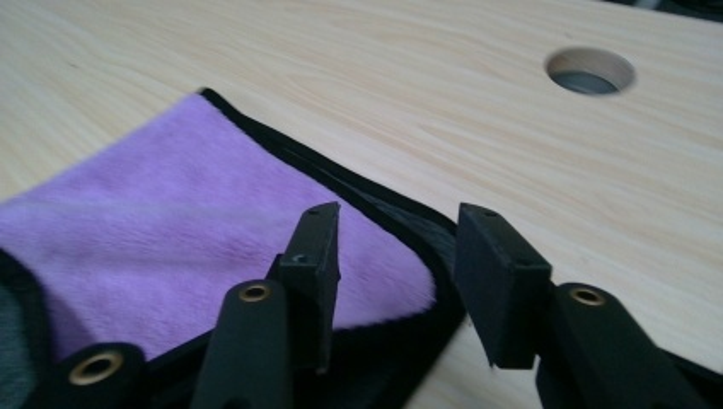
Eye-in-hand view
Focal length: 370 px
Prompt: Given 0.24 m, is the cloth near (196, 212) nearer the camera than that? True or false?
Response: true

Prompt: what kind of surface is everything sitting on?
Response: a light wood-grain tabletop

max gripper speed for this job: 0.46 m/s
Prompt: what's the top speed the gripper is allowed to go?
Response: 0.46 m/s

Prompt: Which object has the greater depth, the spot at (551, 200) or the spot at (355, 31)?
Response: the spot at (355, 31)

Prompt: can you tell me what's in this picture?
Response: a fuzzy purple cloth with black edging lies partly folded on a light wood surface with a round hole in it, with two black gripper fingers in the foreground.

